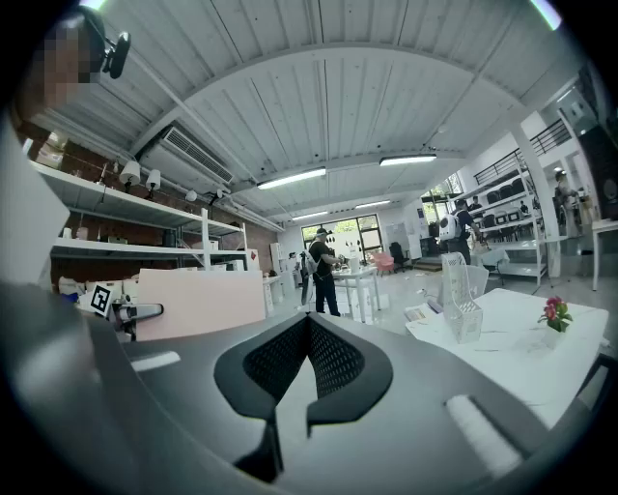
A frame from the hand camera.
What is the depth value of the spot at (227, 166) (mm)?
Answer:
2202 mm
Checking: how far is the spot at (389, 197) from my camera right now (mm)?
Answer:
4604 mm
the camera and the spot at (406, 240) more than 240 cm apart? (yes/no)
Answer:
yes
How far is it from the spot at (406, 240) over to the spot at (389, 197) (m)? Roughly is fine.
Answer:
1.80 m
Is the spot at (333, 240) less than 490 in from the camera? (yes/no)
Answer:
yes
